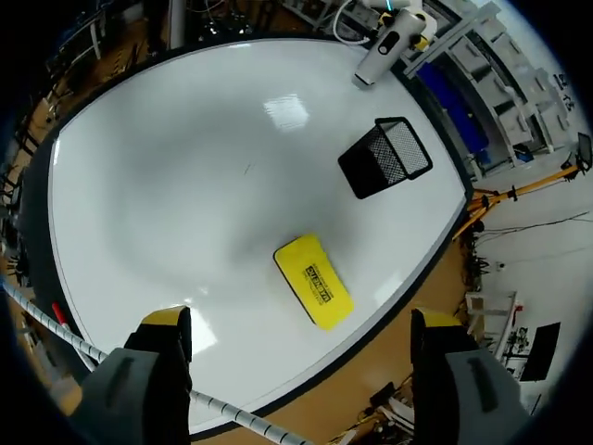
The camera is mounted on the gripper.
Find the depth of the yellow eraser at <303, 263>. Answer: 8.0 inches
Check whether the width of the yellow eraser at <303, 263> is under 1 inch. Yes or no? Answer: no
